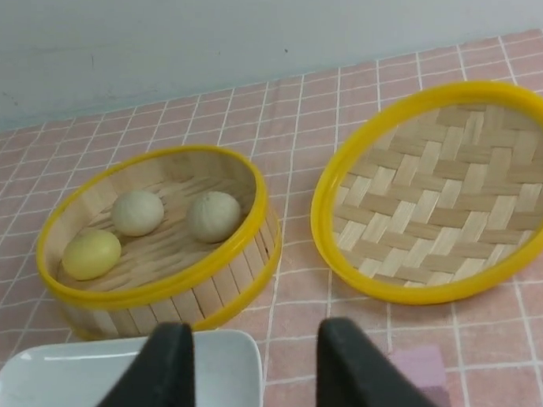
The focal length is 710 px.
Q: Is the strip of image to the left of the yellow bun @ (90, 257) wider than the strip to its right?
A) yes
B) no
A: B
Q: For a person standing where the camera is and facing the same way, which hand, right or left, is nearer to the yellow bun?
A) left
B) right
A: A
Q: If a spotlight crossed the photo starting at the left edge, would it light the plate @ (51, 386) after or before lighting the centre?
A) before
B) after
A: A
